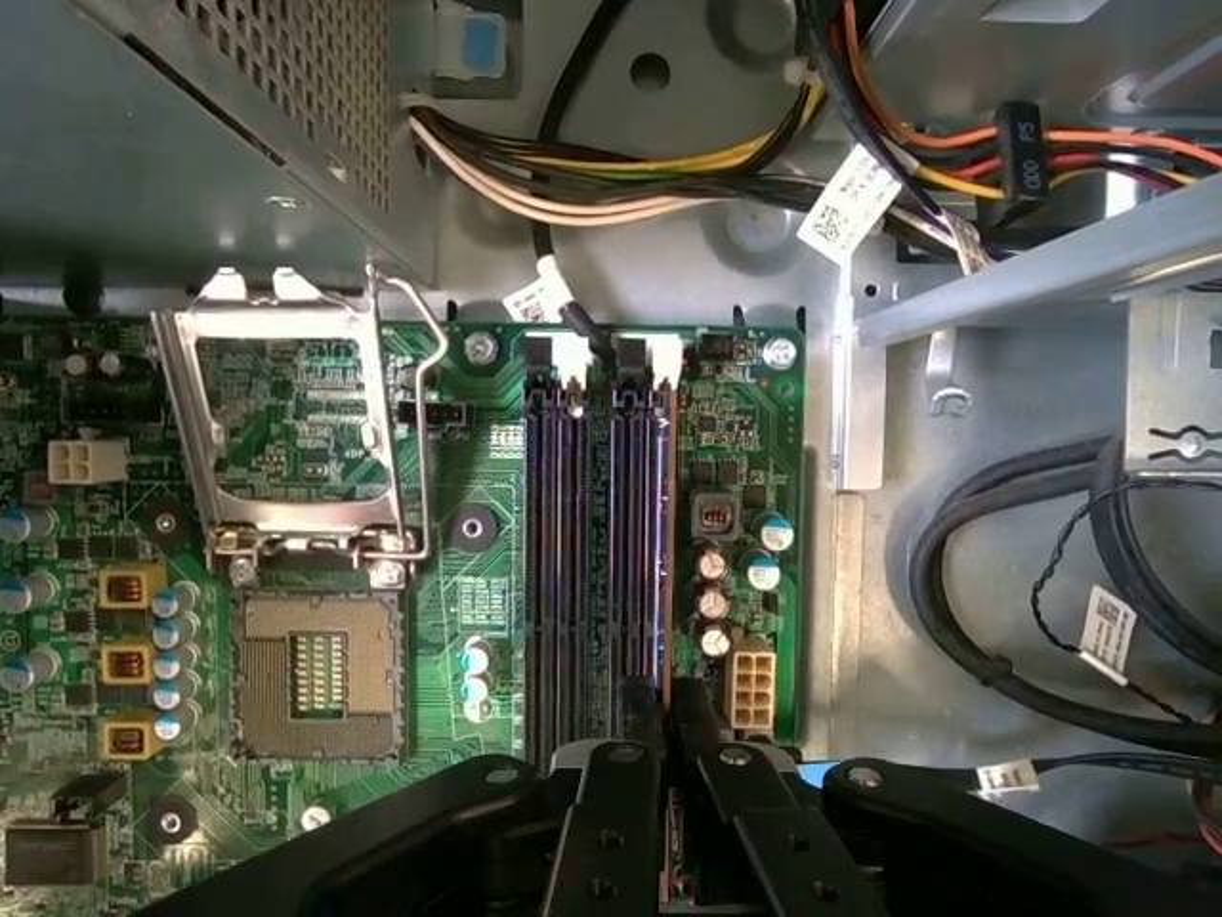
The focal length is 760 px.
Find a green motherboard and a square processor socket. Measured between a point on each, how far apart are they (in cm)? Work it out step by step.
Green motherboard: pixel (193, 717), depth ≈ 18.5 cm
Square processor socket: pixel (319, 658), depth ≈ 18.4 cm
Offset in the image plane ≈ 3.5 cm
Depth offset = 18.5 − 18.4 = 0.1 cm
Straight-line distance = √(offset in the image plane² + depth offset²) = √(3.5² + 0.1²) = 3.5 cm
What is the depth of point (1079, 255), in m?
0.099
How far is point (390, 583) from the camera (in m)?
0.183
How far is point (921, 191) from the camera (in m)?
0.150
